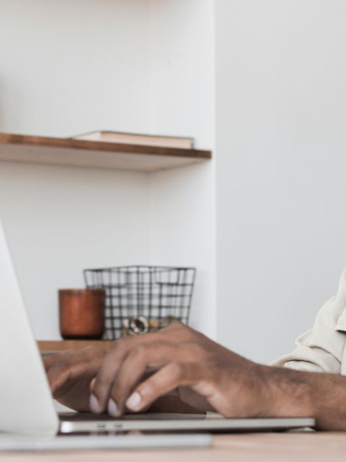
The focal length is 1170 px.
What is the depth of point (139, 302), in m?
2.84
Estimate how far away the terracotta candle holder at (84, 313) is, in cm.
276.2
